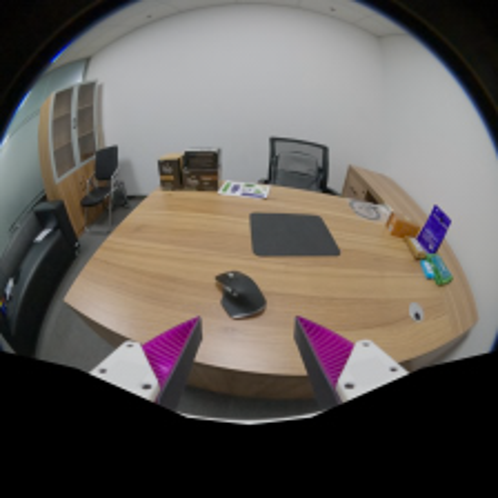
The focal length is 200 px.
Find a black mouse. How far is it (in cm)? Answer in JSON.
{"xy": [243, 299], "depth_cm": 38.0}
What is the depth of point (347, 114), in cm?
133.5
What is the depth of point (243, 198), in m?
0.727
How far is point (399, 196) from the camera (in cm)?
100.1
